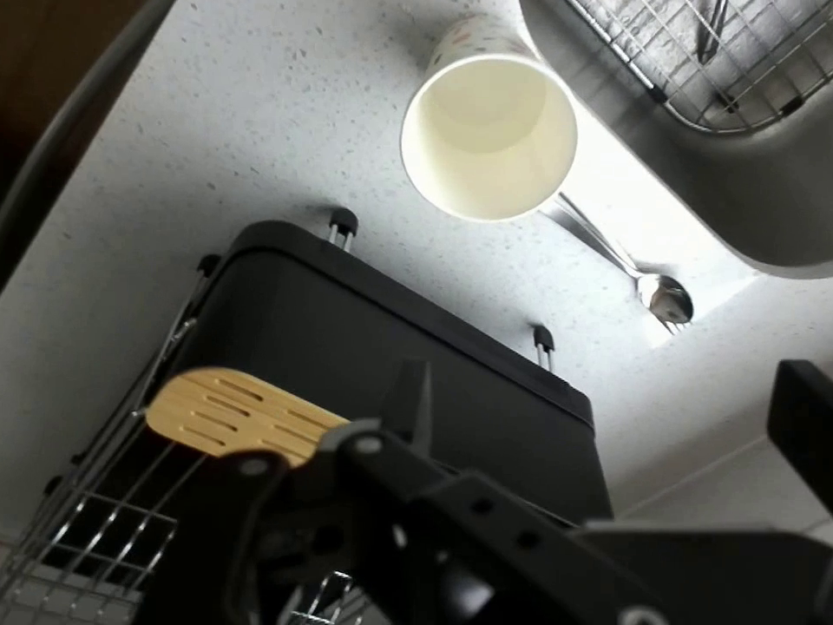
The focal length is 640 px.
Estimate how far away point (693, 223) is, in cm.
47.5
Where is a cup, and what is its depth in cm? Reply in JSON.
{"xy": [488, 124], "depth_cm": 38.3}
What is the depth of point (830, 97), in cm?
64.2
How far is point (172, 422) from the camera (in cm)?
31.4
